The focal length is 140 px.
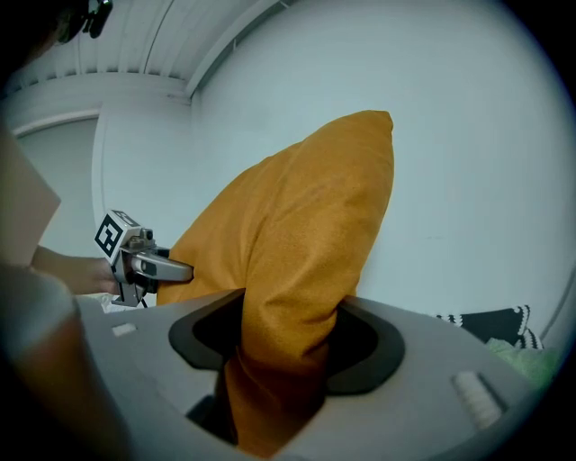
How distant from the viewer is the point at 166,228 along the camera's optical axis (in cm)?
100.4

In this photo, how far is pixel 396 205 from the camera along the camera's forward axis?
459 millimetres

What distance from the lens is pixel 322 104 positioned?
1.623 feet

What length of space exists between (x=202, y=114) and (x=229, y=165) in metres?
0.80

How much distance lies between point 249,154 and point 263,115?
261 millimetres

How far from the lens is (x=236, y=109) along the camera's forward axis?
79.1 centimetres

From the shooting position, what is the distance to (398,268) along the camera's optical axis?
0.51 metres

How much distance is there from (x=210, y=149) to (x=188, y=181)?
0.40m

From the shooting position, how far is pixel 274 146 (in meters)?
0.70

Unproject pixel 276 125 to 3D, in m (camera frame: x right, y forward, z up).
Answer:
(-0.055, 0.660, 0.581)

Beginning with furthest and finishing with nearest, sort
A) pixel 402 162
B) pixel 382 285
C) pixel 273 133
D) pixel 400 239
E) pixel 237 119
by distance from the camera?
pixel 237 119
pixel 273 133
pixel 382 285
pixel 400 239
pixel 402 162

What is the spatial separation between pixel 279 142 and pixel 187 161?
1.11 m

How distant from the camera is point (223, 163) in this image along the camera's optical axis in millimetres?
1001

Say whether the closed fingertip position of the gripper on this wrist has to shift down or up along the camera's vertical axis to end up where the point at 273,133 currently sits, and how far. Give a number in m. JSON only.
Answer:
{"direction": "up", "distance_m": 0.598}

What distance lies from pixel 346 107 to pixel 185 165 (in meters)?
1.47

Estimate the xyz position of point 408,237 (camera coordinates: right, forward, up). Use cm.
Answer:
(50.7, 45.6, -3.7)

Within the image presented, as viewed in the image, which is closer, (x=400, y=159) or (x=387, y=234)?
(x=400, y=159)

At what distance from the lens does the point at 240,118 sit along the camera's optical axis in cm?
79.0

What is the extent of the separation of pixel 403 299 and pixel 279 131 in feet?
3.61

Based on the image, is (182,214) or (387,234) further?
(182,214)

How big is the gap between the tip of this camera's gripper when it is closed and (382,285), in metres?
0.71

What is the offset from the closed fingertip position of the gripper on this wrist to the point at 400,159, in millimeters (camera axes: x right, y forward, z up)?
(444, 295, 318)

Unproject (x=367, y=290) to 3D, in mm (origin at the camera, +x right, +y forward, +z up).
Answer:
(426, 618, -326)

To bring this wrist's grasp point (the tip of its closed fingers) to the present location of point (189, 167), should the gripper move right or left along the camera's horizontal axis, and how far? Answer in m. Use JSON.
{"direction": "left", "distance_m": 1.004}

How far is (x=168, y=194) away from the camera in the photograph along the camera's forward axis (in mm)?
1018

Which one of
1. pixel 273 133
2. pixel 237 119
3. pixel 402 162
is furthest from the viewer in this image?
pixel 237 119
